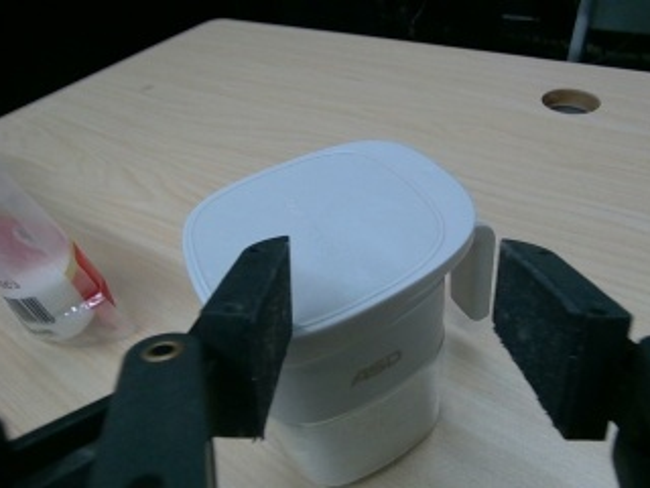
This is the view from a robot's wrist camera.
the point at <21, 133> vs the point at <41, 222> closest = The point at <41, 222>
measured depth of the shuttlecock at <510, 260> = Not visible
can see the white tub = Yes
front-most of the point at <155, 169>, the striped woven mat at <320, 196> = Striped woven mat not found
